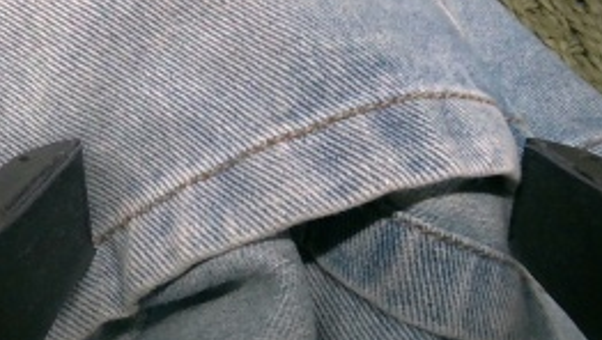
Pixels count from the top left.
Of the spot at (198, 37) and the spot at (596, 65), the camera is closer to the spot at (198, 37).
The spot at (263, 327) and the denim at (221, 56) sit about 5 cm from each other.
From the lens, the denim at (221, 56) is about 9 cm away.
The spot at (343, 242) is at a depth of 9 cm.
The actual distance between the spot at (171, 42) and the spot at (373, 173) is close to 4 cm.
